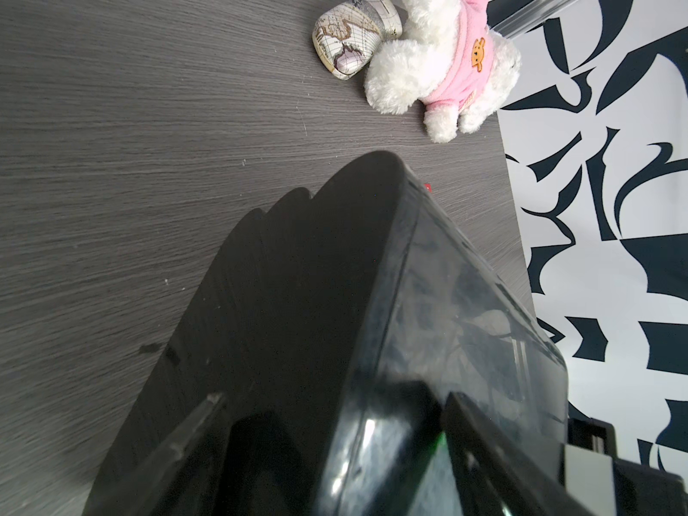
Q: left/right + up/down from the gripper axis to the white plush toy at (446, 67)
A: 15.1 centimetres right, then 11.5 centimetres up
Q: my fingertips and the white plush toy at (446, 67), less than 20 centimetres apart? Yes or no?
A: No
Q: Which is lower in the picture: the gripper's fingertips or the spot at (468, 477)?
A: The spot at (468, 477)
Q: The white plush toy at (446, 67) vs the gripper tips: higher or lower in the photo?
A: Higher
